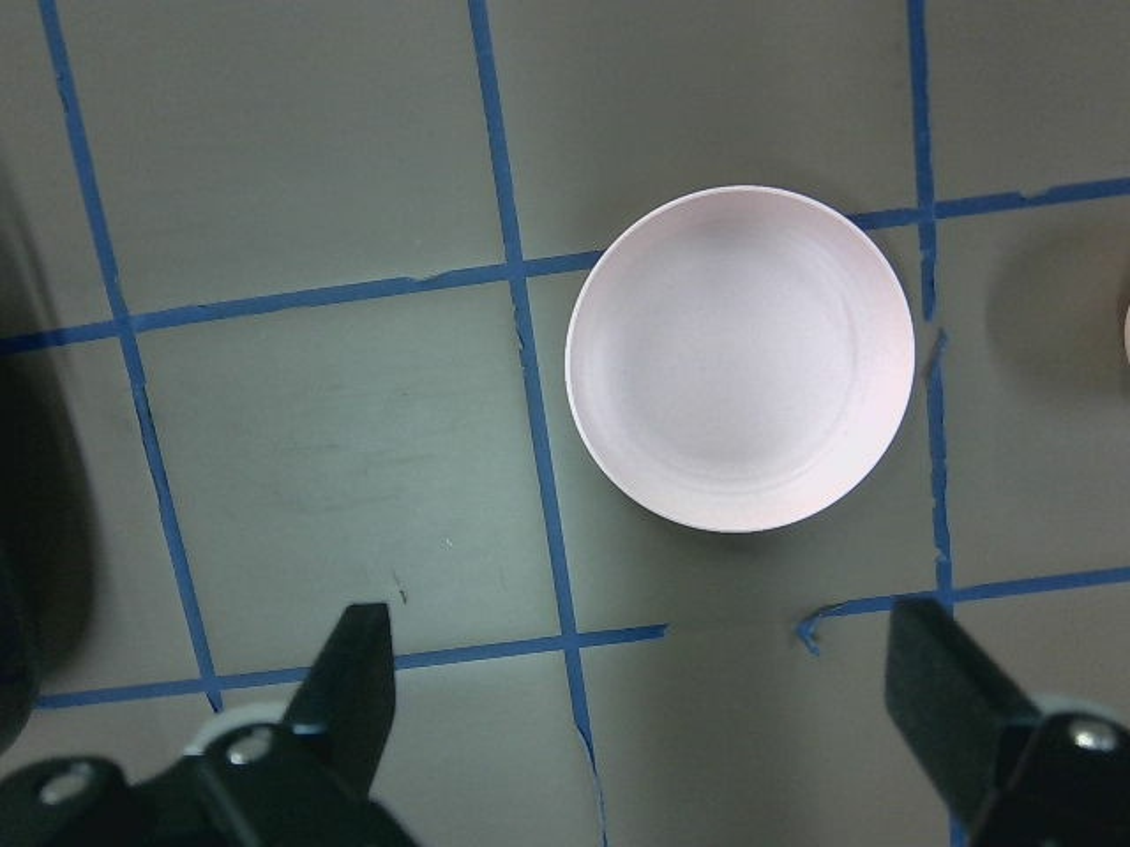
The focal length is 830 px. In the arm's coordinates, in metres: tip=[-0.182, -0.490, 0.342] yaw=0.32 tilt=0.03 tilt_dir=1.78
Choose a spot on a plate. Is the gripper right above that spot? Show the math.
Plate: pixel (744, 359)
Going straight down, the gripper lands at: (610, 387)
Error right in the picture ≈ 0.080 m
Error up in the picture ≈ 0.015 m
Picture right, in the arm's axes = (cos(yaw), sin(yaw)) = (cos(0.32), sin(0.32)) = (0.949, 0.315)
Picture up, in the arm's axes = (-sin(yaw), cos(yaw)) = (-0.315, 0.949)
Move = error right × picture right + error up × picture up = 0.080 × (0.949, 0.315) + 0.015 × (-0.315, 0.949) = (0.071, 0.039) m
New position = tip + move = (-0.182, -0.490) + (0.071, 0.039) = (-0.111, -0.451) m
Length of the move = √(0.071² + 0.039²) = 0.081 m
Lined up (within 0.02 m)? 0.081 ≥ 0.02, so no
